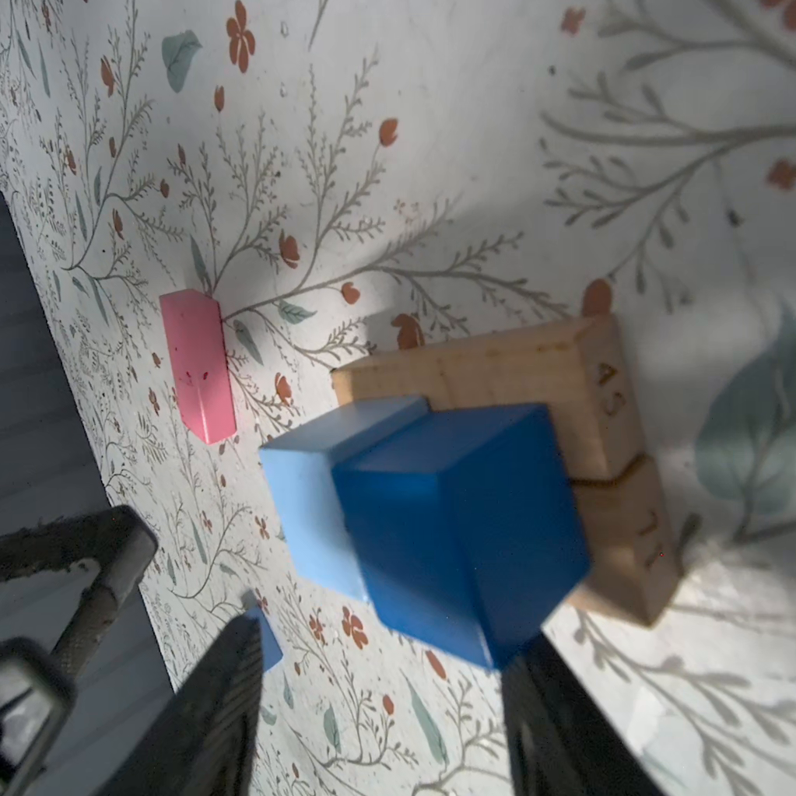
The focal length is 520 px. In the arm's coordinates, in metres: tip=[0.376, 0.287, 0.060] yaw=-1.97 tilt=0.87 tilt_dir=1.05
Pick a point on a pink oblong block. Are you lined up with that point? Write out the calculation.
Pink oblong block: pixel (188, 313)
Spot straight below the gripper: (388, 636)
Error right in the image ≈ -0.158 m
Error up in the image ≈ 0.014 m
Image right, in the arm's axes = (cos(yaw), sin(yaw)) = (cos(-1.97), sin(-1.97)) = (-0.389, -0.921)
Image up, in the arm's axes = (-sin(yaw), cos(yaw)) = (0.921, -0.389)
Move = error right × image right + error up × image up = -0.158 × (-0.389, -0.921) + 0.014 × (0.921, -0.389) = (0.074, 0.140) m
New position = tip + move = (0.376, 0.287) + (0.074, 0.140) = (0.450, 0.427) m
Length of the move = √(0.074² + 0.140²) = 0.158 m
Lined up (within 0.02 m)? 0.158 ≥ 0.02, so no
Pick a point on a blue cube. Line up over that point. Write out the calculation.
Blue cube: pixel (458, 504)
Spot straight below the gripper: (388, 636)
Error right in the image ≈ 0.013 m
Error up in the image ≈ 0.034 m
Image right, in the arm's axes = (cos(yaw), sin(yaw)) = (cos(-1.97), sin(-1.97)) = (-0.389, -0.921)
Image up, in the arm's axes = (-sin(yaw), cos(yaw)) = (0.921, -0.389)
Move = error right × image right + error up × image up = 0.013 × (-0.389, -0.921) + 0.034 × (0.921, -0.389) = (0.026, -0.025) m
New position = tip + move = (0.376, 0.287) + (0.026, -0.025) = (0.402, 0.262) m
Length of the move = √(0.026² + (-0.025)²) = 0.036 m
Lined up before the move (within 0.02 m)? 0.036 ≥ 0.02, so no
